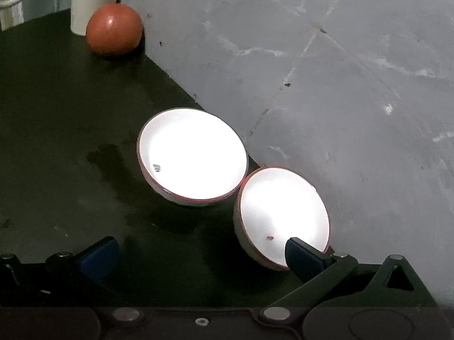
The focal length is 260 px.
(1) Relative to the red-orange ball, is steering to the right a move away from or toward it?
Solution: Away from
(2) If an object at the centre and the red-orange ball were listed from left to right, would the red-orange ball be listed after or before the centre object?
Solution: Before
